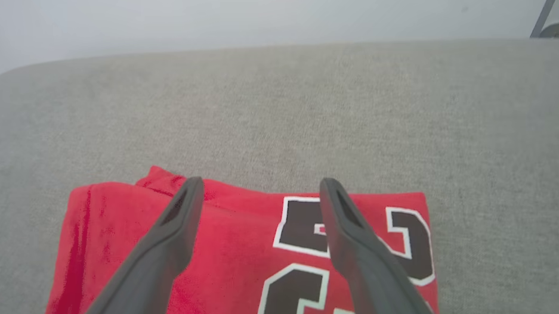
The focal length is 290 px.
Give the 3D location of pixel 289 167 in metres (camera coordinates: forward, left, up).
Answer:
(0.241, -0.007, -0.009)

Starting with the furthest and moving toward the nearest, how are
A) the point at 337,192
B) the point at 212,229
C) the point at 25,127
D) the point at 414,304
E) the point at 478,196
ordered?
the point at 25,127, the point at 478,196, the point at 212,229, the point at 337,192, the point at 414,304

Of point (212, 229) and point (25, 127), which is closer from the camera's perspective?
point (212, 229)

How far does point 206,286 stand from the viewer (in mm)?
151

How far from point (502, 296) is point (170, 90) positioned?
0.341m

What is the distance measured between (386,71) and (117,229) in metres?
0.278

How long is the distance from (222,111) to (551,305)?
0.271 meters

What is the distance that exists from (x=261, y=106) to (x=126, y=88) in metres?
0.201

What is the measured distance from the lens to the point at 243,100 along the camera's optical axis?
30.4 cm

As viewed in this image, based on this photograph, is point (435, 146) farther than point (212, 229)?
Yes

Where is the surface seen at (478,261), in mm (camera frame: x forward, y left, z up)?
(184, -115, -61)

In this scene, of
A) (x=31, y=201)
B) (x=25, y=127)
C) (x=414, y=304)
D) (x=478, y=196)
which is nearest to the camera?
(x=414, y=304)

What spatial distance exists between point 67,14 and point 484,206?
2.648ft

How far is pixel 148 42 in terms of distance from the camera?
0.624 metres

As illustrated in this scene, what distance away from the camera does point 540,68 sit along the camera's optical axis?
0.915 feet

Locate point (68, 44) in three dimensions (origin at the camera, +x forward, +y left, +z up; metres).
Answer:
(0.674, 0.523, 0.278)

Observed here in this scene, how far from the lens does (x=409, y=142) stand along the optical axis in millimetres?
241

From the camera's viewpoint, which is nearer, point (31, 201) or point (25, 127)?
point (31, 201)

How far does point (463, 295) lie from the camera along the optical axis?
17.5 cm

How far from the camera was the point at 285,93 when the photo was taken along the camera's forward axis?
0.987 ft

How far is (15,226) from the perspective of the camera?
0.255m

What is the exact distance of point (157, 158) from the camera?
0.272m

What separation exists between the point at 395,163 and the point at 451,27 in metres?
0.374
